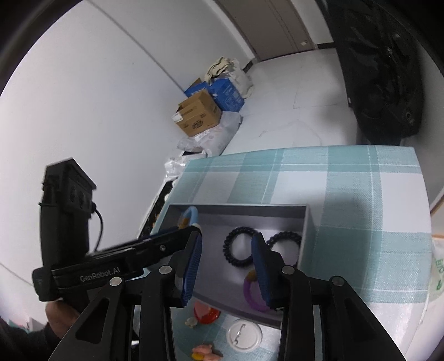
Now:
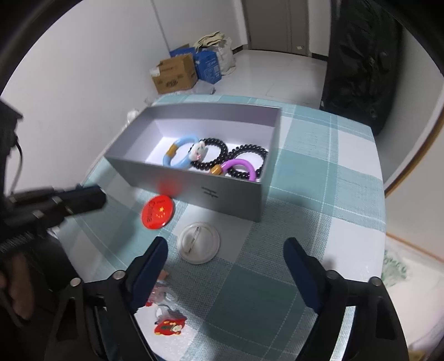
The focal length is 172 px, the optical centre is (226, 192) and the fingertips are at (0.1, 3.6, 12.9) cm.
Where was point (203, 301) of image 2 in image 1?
out of view
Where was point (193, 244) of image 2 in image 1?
[240, 337]
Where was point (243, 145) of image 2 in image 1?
[277, 234]
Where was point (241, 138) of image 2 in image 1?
[274, 226]
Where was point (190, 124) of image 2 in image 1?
[222, 218]
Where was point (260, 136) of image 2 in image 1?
[293, 224]
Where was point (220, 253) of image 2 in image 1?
[262, 344]
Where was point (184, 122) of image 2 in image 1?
[217, 216]
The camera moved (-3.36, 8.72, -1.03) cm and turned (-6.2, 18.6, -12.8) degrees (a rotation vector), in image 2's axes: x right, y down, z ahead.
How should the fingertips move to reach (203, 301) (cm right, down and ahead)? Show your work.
In image 1: out of view, so can't triangulate
Depth by eye ~ 12.6 cm
Right of the camera ~ -2.0 cm
Down from the camera ~ 9.5 cm
From the fingertips = (right, down, depth) - fingertips = (-2.0, 9.5, 12.6) - (0.1, 3.6, 12.9) = (-2.1, 5.9, -0.3) cm
Would the fingertips close on that exact spot? no
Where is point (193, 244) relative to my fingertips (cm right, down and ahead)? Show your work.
In image 1: (240, 337)
Lens distortion: too large to triangulate
Depth by eye ~ 15.4 cm
Right of the camera ~ -3.1 cm
Down from the camera ~ 4.9 cm
From the fingertips = (right, down, depth) - fingertips = (-3.1, 4.9, 15.4) - (0.1, 3.6, 12.9) = (-3.2, 1.3, 2.5) cm
Would the fingertips close on that exact spot? no
